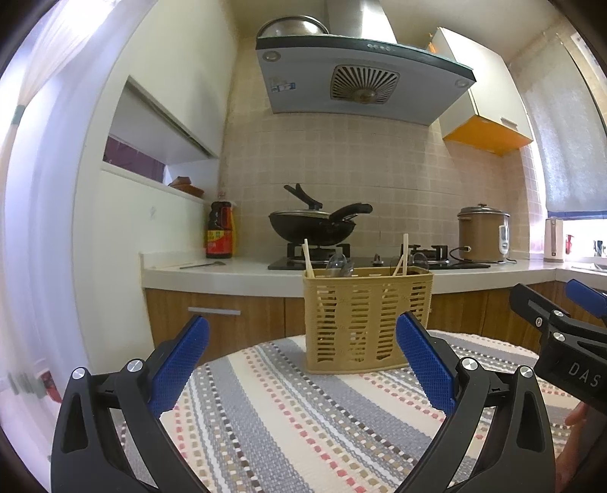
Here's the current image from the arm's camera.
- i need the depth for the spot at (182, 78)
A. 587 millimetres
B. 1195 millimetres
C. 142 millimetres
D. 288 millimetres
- A
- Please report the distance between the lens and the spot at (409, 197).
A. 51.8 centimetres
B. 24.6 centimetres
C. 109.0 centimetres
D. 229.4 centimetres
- C
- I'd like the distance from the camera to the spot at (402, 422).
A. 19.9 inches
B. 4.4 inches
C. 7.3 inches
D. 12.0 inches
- C
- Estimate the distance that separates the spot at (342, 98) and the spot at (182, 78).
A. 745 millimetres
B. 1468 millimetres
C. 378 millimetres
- A
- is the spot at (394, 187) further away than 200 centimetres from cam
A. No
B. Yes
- A
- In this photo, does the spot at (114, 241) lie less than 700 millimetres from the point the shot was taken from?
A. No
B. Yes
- B
